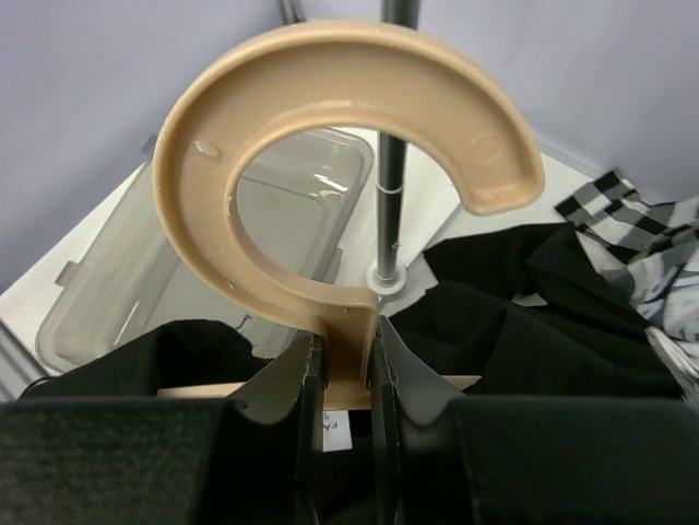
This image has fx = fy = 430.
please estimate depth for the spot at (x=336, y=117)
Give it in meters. ~0.075m
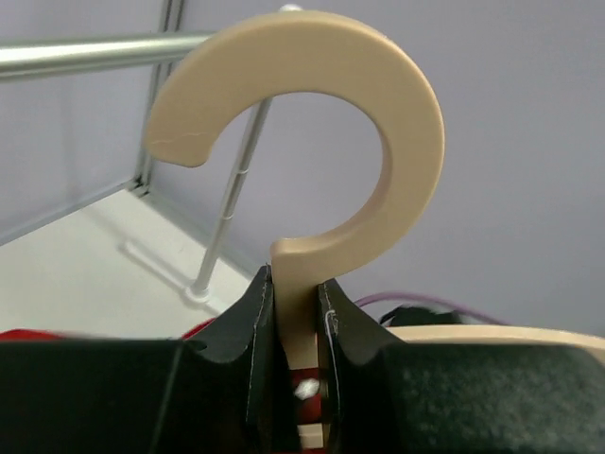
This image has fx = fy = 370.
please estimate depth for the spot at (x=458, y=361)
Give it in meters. ~0.033m
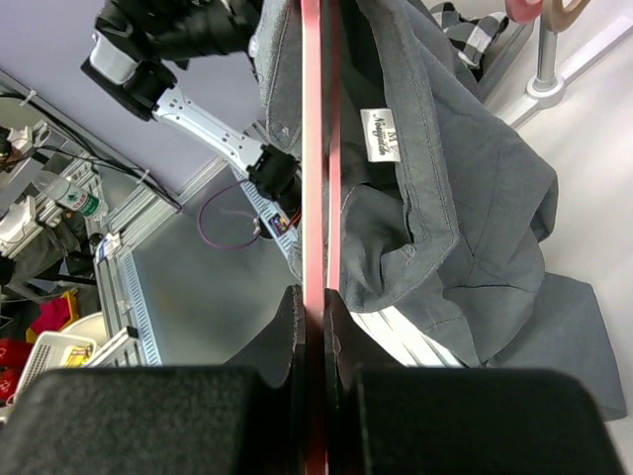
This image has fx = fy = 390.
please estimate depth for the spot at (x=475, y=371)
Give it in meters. ~0.034m
